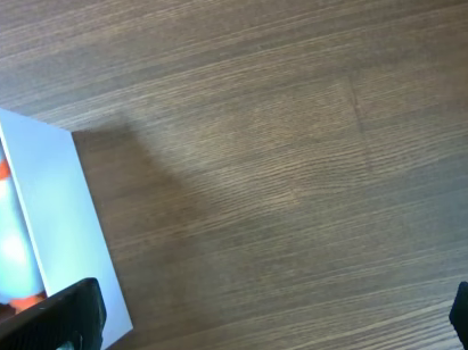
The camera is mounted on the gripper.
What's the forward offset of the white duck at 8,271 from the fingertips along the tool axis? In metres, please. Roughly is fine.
0.13 metres
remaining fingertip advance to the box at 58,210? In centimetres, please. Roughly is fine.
17 centimetres
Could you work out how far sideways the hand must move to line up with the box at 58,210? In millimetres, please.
left 177 millimetres
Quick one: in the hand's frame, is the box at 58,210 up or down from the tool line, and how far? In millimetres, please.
down 79 millimetres
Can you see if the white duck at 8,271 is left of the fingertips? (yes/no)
yes
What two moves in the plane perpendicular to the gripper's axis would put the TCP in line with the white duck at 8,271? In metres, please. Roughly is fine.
left 0.20 metres, down 0.11 metres
